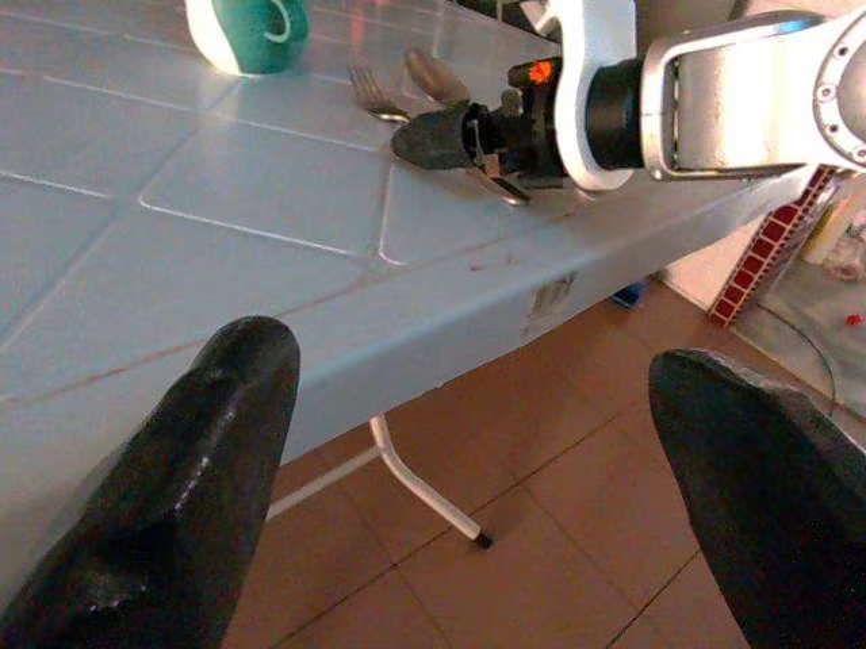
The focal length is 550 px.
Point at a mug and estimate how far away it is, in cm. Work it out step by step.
Location: (251, 29)
Opposite edges: (192, 38), (306, 38)
Apparent size = 306 - 192 = 114 px
Actual size ≈ 7.5 cm
Distance from the camera = focal length × actual size / apparent size = 550 × 7.5 / 114 = 36.2 cm
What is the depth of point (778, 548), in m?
0.067
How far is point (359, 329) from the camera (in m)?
0.187
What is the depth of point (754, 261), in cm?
135.1
